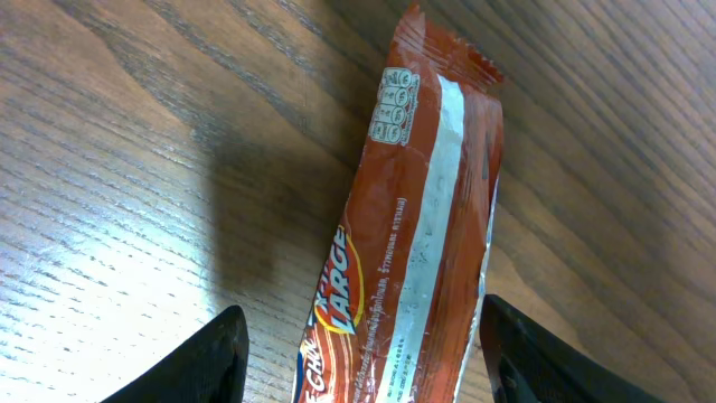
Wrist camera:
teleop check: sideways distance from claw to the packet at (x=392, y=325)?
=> right 0.009 meters
